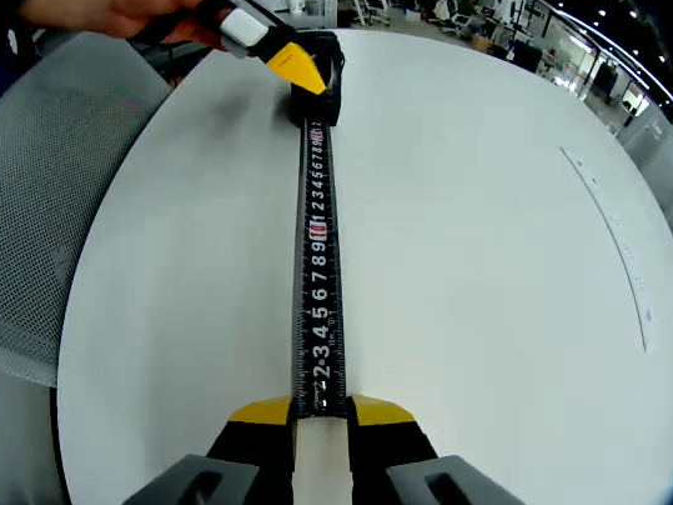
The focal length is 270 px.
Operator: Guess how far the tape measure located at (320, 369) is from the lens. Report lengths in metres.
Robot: About 0.113 metres
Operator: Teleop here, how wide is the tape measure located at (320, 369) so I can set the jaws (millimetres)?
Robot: About 23 millimetres
